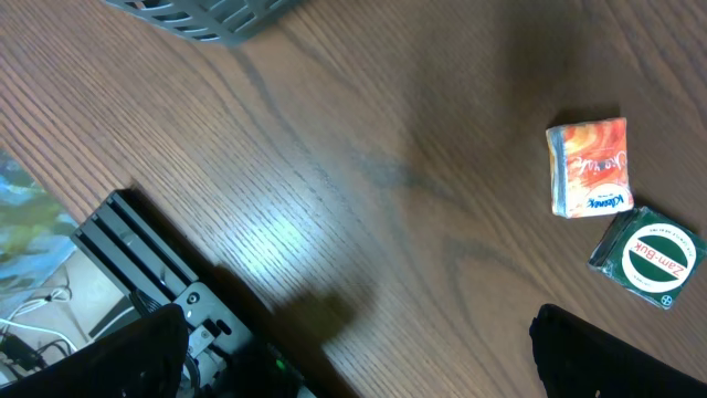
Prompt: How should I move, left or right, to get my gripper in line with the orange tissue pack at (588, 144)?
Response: Pretty sure it's right.

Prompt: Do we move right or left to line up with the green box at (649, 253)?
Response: I'm going with right.

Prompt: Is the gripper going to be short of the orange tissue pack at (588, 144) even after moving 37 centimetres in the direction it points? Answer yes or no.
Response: no

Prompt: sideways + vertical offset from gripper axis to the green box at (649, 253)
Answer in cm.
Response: You'd move 23.3 centimetres right and 9.0 centimetres down.

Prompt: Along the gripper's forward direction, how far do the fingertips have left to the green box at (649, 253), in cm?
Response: Around 16.5 centimetres forward.

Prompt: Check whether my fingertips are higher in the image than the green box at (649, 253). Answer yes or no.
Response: No.

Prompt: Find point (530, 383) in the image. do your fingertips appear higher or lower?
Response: The fingertips are higher in the image.

